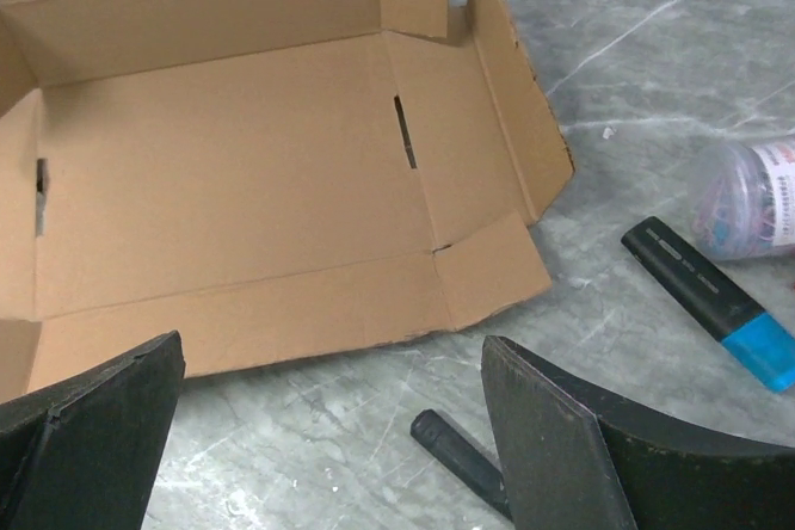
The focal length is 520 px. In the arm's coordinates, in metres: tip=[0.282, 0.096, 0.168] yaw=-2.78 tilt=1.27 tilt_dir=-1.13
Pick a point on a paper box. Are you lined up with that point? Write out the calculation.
Paper box: at (220, 179)
Where the gripper would land if lowered straight down: (414, 419)
Offset right in the picture ~ -0.121 m
Offset up in the picture ~ 0.160 m
Picture right, in the arm's axes = (cos(yaw), sin(yaw)) = (cos(-2.78), sin(-2.78)) = (-0.935, -0.354)
Picture up, in the arm's axes = (-sin(yaw), cos(yaw)) = (0.354, -0.935)
Move = offset right * picture right + offset up * picture up = -0.121 * (-0.935, -0.354) + 0.160 * (0.354, -0.935) = (0.170, -0.107) m
Goal = tip + move = (0.282, 0.096) + (0.170, -0.107) = (0.452, -0.011) m
Length of the move = sqrt(0.170**2 + (-0.107)**2) = 0.201 m
Lined up (within 0.02 m)? 0.201 >= 0.02, so no
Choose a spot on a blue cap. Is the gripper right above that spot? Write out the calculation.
Blue cap: at (770, 351)
Where the gripper would land if lowered straight down: (414, 419)
Offset right in the picture ~ 0.176 m
Offset up in the picture ~ 0.023 m
Picture right, in the arm's axes = (cos(yaw), sin(yaw)) = (cos(-2.78), sin(-2.78)) = (-0.935, -0.354)
Picture up, in the arm's axes = (-sin(yaw), cos(yaw)) = (0.354, -0.935)
Move = offset right * picture right + offset up * picture up = 0.176 * (-0.935, -0.354) + 0.023 * (0.354, -0.935) = (-0.156, -0.084) m
Goal = tip + move = (0.282, 0.096) + (-0.156, -0.084) = (0.126, 0.012) m
Length of the move = sqrt((-0.156)**2 + (-0.084)**2) = 0.177 m
Lined up (within 0.02 m)? 0.177 >= 0.02, so no
